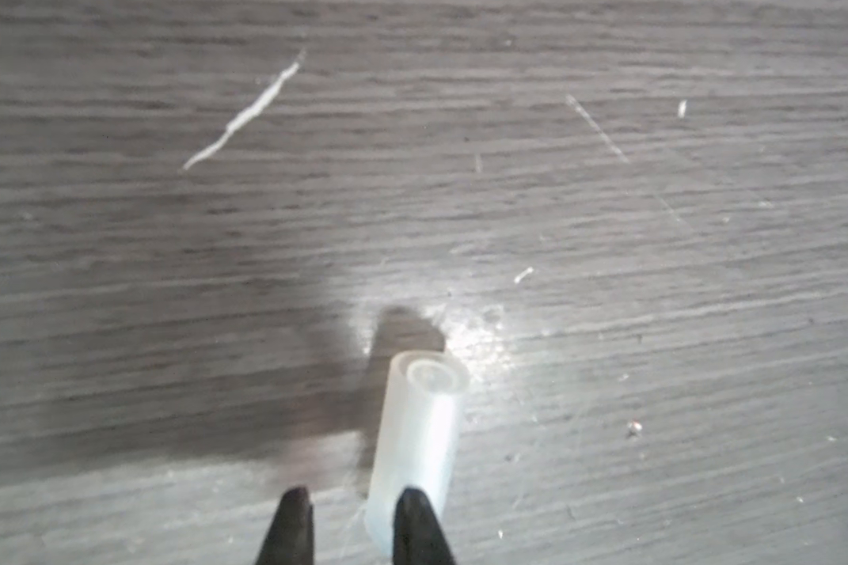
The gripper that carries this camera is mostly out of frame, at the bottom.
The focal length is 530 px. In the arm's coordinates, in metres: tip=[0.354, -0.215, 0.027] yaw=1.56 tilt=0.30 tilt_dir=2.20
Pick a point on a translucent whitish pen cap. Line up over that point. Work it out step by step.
Translucent whitish pen cap: pixel (419, 426)
Going straight down, the gripper lands at: (326, 465)
Offset right in the image ≈ 0.015 m
Offset up in the image ≈ 0.013 m
Image right, in the arm's axes = (cos(yaw), sin(yaw)) = (cos(1.56), sin(1.56)) = (0.011, 1.000)
Image up, in the arm's axes = (-sin(yaw), cos(yaw)) = (-1.000, 0.011)
Move = offset right × image right + offset up × image up = 0.015 × (0.011, 1.000) + 0.013 × (-1.000, 0.011) = (-0.013, 0.015) m
Target = tip + move = (0.354, -0.215) + (-0.013, 0.015) = (0.341, -0.200) m
Length of the move = √((-0.013)² + 0.015²) = 0.01985 m
Lined up before moving (within 0.02 m)? 0.01985 < 0.02, so yes
